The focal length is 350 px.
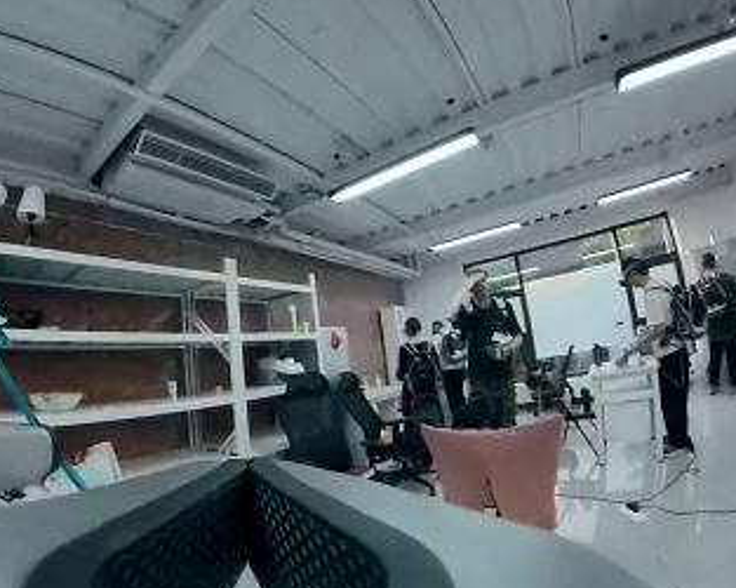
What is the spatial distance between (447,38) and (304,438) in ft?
8.676

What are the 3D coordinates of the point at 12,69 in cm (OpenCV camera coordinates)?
(-181.4, -129.2, 109.8)

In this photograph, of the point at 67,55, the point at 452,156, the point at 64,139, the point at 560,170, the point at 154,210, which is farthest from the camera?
the point at 560,170

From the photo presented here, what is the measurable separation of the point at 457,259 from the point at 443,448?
16.164 ft

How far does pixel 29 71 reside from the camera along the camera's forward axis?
117.1cm

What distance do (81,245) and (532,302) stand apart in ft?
20.233

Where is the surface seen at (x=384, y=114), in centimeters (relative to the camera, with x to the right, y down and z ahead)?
(17.2, -132.5, 255.0)

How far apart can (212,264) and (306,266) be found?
1472 millimetres

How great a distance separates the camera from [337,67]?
1.980m

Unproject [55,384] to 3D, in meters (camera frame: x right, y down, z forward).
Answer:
(-1.891, 0.590, 1.598)

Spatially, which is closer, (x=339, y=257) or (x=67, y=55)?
(x=67, y=55)

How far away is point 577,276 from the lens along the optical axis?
5637 mm

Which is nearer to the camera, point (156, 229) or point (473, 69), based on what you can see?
point (473, 69)

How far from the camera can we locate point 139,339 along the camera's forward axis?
1.679 m

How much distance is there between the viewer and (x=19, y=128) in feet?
4.880

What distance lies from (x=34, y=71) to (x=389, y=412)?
15.604 ft

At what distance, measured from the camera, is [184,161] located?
2.071 m

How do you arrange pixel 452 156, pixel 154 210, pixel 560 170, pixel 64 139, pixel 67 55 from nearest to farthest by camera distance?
1. pixel 67 55
2. pixel 64 139
3. pixel 154 210
4. pixel 452 156
5. pixel 560 170

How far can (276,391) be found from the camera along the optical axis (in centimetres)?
251.4

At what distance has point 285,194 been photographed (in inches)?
137.83

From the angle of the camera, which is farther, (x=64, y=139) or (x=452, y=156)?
(x=452, y=156)

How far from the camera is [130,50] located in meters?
1.371

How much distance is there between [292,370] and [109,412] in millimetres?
1546
